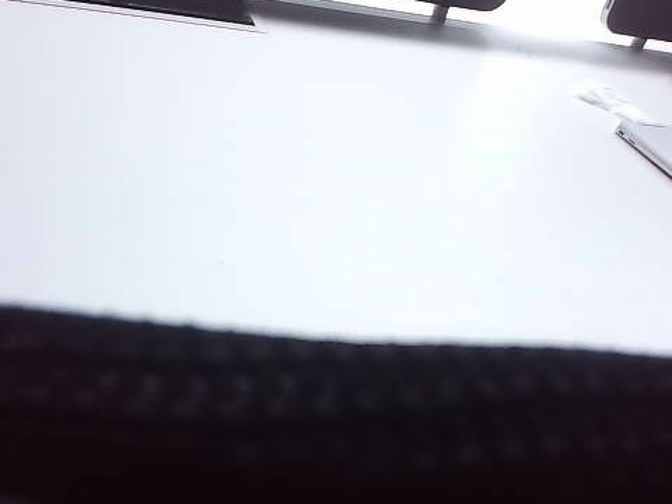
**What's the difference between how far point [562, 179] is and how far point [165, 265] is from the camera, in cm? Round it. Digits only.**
23

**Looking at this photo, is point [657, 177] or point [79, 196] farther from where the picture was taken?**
point [657, 177]

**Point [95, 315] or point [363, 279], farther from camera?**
point [363, 279]

